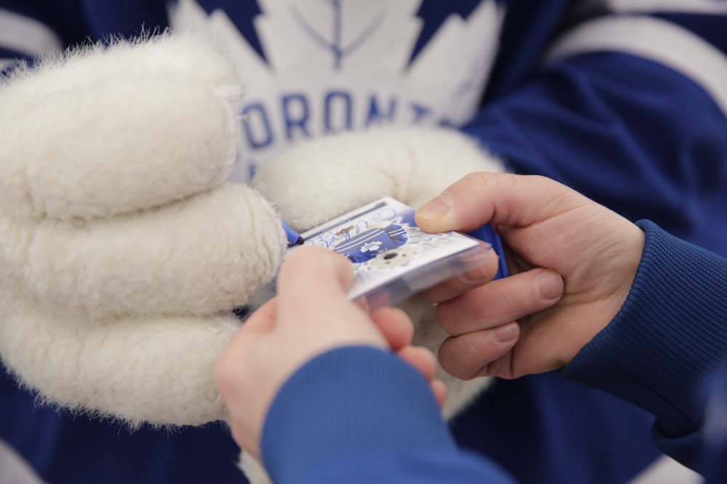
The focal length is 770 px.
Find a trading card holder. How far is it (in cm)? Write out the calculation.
Position in the image: (392, 243)
Opposite edges: (305, 243), (503, 259)
Apparent size = √((503 − 305)² + (259 − 243)²) = 199 px
Actual size ≈ 8.5 cm
Depth = focal length × actual size / apparent size = 770 × 8.5 / 199 = 32.9 cm
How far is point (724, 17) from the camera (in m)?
0.457
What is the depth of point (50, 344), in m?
0.305
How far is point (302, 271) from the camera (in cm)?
29.4
